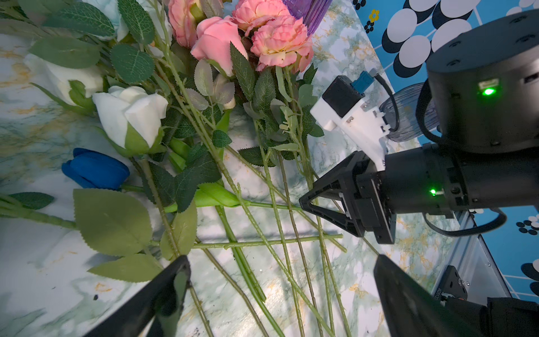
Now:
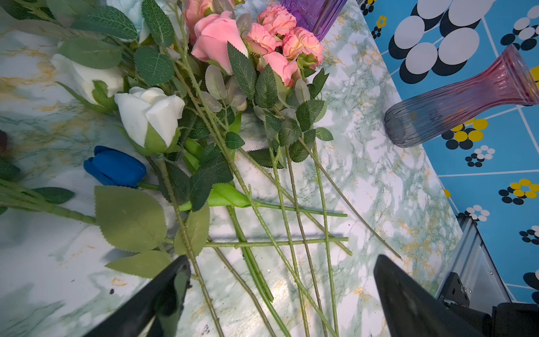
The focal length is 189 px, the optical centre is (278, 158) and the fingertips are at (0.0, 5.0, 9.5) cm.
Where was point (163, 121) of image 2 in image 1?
[144, 120]
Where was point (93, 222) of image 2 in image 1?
[74, 226]
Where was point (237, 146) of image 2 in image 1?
[224, 144]
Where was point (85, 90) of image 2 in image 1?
[61, 91]
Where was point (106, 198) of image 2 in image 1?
[86, 202]
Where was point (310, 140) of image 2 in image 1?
[302, 137]
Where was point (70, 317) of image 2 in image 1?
[51, 325]
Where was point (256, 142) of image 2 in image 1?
[246, 140]
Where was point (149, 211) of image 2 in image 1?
[133, 214]
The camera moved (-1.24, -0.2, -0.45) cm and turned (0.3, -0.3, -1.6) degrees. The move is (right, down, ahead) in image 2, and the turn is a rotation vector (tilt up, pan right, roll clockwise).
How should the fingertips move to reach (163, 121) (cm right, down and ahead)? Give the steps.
In image 1: (144, 120)
Lens distortion: small
Corrected for the turn = (144, 120) rotated by (-0.3, 0.3, 1.6) degrees = (147, 117)
Parallax in x = 147 - 163 = -16 px
Pixels from centre = 147 - 278 = -131 px
Depth = (focal length × move right - pixels from centre × move ahead) / parallax = (189 × (-1.24) - (-131) × (-0.45)) / (-16) = (-234.36 - 58.95) / (-16) = -293.31 / (-16) = 18.3 cm
Right of the camera ≈ -11.2 cm
Down from the camera ≈ -3.4 cm
Offset = (right, down, depth) - fingertips = (-11.2, -3.4, 18.3) - (0.0, 5.0, 9.5) = (-11.2, -8.4, 8.8) cm
If I closed now, would that point be between the fingertips? no
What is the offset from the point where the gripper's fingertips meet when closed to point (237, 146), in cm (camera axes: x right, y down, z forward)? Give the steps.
In image 1: (224, 144)
Lens distortion: small, but non-square pixels can throw off triangulation
Depth by eye ≈ 21.6 cm
Right of the camera = (x - centre x) × depth / focal length = (237 - 278) × 21.6 / 189 = -4.7 cm
Down from the camera = (y - centre y) × depth / focal length = (146 - 158) × 21.6 / 189 = -1.4 cm
Offset = (right, down, depth) - fingertips = (-4.7, -1.4, 21.6) - (0.0, 5.0, 9.5) = (-4.7, -6.4, 12.1) cm
If I closed now, would that point be between the fingertips? no
